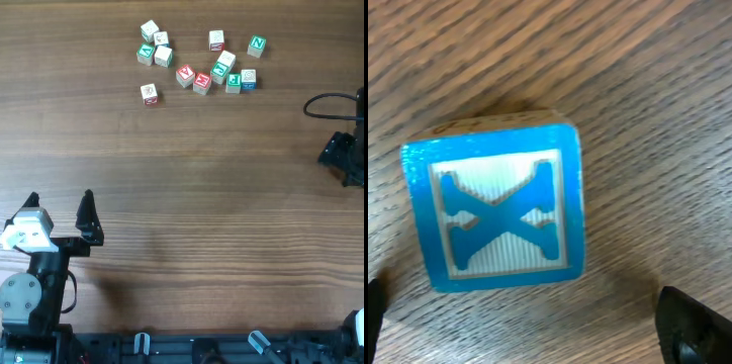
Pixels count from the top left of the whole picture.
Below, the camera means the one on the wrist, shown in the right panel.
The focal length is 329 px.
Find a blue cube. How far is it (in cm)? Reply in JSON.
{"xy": [493, 206], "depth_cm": 5.6}
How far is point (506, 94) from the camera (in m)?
0.081
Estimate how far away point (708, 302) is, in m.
0.097
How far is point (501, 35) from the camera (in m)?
0.077
